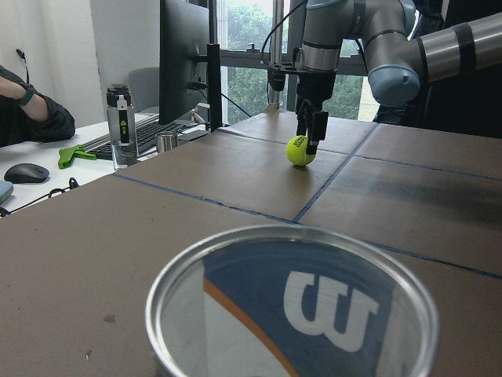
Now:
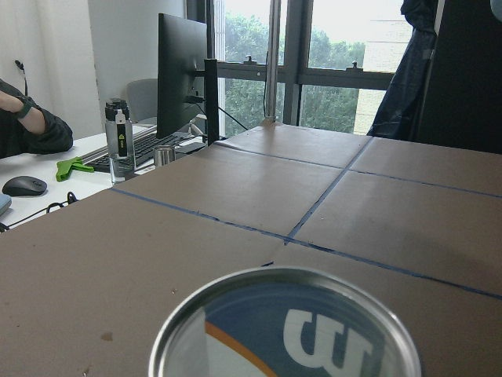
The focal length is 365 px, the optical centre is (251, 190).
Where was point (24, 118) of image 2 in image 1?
[27, 106]
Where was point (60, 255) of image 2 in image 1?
[61, 239]
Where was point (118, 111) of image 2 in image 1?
[120, 96]
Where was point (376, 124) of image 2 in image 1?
[381, 112]
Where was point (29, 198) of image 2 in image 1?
[31, 185]
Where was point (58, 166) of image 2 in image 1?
[60, 154]
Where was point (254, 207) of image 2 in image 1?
[259, 192]
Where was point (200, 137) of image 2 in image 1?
[203, 124]
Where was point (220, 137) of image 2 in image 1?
[223, 124]
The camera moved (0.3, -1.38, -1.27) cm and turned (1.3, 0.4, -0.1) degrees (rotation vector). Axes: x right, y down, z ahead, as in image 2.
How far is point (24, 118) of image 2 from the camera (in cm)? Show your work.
Match in image 1: (27, 106)
Lens distortion: small
With the camera's turn undone = (27, 106) rotated by (-1.3, -0.4, 0.1) degrees = (25, 114)
Parallax in y = 114 − 118 = -4 px, too small to triangulate
Depth by eye ≈ 114.4 cm
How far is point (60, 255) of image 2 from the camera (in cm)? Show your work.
Match in image 1: (61, 239)
Lens distortion: small
With the camera's turn undone = (61, 239) rotated by (-1.3, -0.4, 0.1) degrees = (57, 247)
Parallax in y = 247 − 255 = -8 px, too small to triangulate
Depth by eye ≈ 52.0 cm
